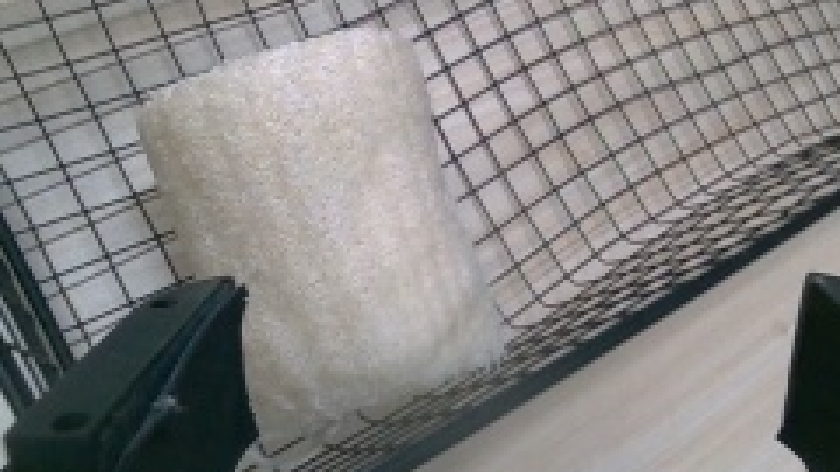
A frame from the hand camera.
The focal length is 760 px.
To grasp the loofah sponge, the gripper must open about 57 mm.
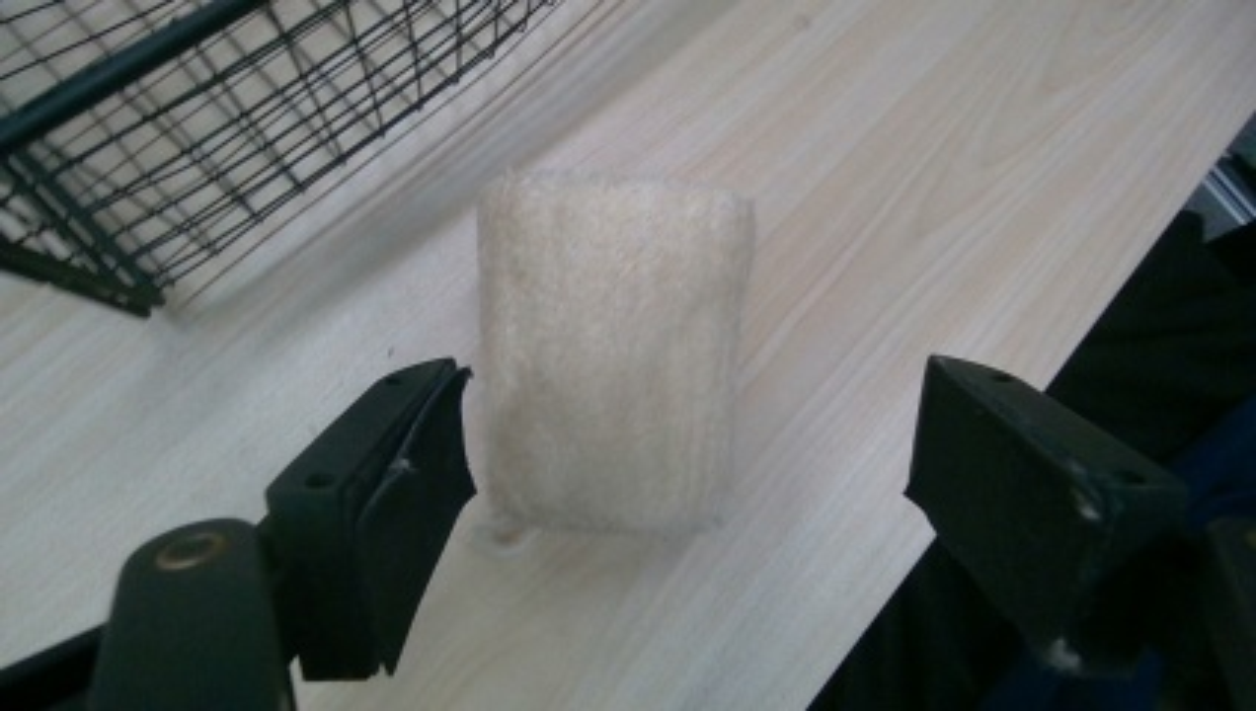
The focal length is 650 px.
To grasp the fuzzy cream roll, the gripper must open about 54 mm.
